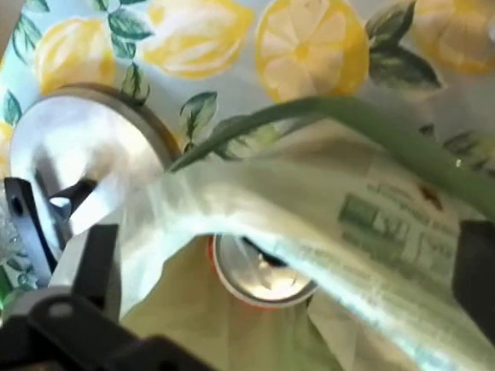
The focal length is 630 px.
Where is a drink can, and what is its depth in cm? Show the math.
Position in the image: (259, 279)
Edges: (208, 248), (298, 303)
Apparent span = sqrt((298 - 208)^2 + (303 - 248)^2) = 105 px
Real span ≈ 4.7 cm
Distance from the camera = focal length * real span / apparent span = 630 * 4.7 / 105 = 28.2 cm
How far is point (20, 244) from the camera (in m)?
0.533
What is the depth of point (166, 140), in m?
0.465
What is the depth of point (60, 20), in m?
0.464
